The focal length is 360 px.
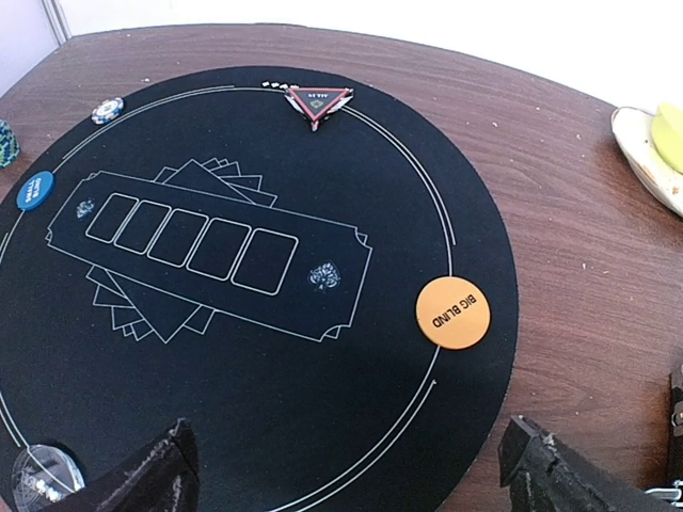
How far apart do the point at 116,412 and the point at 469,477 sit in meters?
0.211

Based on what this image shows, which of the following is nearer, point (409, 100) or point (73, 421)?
point (73, 421)

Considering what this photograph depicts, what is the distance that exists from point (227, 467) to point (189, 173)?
0.226 meters

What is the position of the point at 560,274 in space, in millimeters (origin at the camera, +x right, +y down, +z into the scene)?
(164, 17, 244)

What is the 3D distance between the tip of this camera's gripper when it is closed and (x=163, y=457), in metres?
0.051

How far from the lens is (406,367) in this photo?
0.203 m

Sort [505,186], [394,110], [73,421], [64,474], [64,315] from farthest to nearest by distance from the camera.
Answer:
[394,110] → [505,186] → [64,315] → [73,421] → [64,474]

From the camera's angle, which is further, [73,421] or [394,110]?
[394,110]

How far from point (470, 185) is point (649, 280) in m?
0.190

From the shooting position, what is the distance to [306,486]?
16.4 cm

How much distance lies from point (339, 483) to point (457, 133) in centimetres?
30.4

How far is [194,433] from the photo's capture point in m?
0.175

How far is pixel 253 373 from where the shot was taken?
0.645 feet

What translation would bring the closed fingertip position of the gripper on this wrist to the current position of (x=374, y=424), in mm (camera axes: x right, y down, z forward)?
(13, 40, 92)

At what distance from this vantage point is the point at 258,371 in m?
0.198

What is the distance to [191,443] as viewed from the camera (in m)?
0.090

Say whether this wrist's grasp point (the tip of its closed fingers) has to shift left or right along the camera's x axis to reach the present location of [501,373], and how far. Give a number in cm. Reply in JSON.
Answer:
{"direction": "right", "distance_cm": 9.3}

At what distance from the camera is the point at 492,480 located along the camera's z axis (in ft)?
0.552

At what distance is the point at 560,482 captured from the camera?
0.061 metres

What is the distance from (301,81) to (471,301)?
283 millimetres

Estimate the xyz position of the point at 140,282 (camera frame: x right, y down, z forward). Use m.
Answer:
(-0.143, 0.020, 0.223)

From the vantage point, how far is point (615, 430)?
179 millimetres

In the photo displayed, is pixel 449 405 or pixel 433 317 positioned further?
pixel 433 317

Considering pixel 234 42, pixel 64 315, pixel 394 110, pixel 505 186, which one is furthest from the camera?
pixel 234 42

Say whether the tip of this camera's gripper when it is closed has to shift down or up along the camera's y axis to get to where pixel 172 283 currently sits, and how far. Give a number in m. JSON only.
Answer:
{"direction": "up", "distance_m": 0.034}

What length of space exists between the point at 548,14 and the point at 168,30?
560mm

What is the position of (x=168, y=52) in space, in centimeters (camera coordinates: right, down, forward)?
(-25.0, -28.0, 41.0)
